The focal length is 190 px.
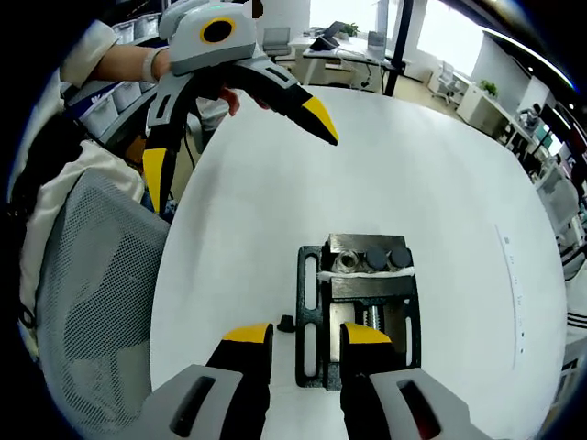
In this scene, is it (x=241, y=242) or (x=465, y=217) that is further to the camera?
(x=465, y=217)

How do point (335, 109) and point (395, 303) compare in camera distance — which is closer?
point (395, 303)

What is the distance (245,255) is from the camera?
21.6 centimetres

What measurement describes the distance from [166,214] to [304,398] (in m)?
0.35

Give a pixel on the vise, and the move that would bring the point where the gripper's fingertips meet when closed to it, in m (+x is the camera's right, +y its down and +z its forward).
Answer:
[311,303], offset (0.006, 0.013, 0.066)

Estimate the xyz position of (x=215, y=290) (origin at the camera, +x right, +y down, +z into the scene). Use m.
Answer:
(-0.097, 0.066, 0.196)

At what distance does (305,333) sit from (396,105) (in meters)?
0.58

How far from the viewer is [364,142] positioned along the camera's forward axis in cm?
31.5

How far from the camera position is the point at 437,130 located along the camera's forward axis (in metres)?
0.37

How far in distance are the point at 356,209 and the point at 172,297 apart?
0.26 m

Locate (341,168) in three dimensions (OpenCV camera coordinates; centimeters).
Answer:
(6.1, -9.7, 28.1)

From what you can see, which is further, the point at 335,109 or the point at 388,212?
the point at 335,109

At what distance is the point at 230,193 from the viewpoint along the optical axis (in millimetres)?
257

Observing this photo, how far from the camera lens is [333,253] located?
17.3 centimetres

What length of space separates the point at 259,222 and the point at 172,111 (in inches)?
6.40

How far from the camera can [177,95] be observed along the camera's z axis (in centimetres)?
10.4

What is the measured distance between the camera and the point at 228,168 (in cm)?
28.2

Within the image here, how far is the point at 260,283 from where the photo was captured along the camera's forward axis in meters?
0.20
